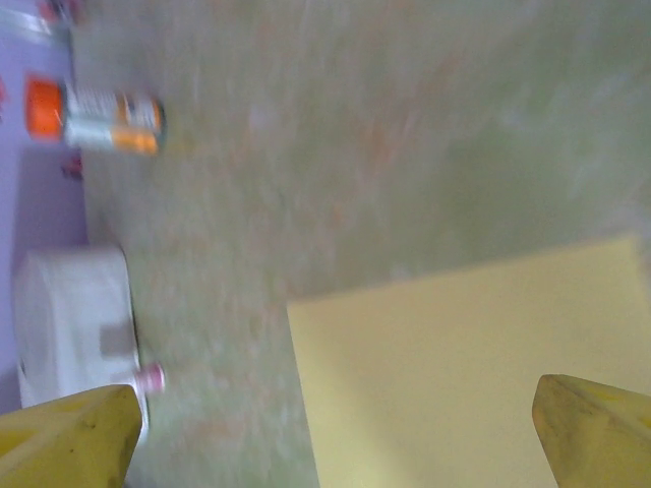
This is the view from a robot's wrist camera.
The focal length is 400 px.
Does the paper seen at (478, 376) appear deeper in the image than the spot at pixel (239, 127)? no
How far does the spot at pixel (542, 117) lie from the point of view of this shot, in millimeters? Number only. 153
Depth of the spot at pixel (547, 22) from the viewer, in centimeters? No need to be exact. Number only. 15
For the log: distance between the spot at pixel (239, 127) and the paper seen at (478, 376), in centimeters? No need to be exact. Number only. 24
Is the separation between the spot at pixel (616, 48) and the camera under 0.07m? no
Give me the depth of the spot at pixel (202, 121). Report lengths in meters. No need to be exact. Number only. 0.34
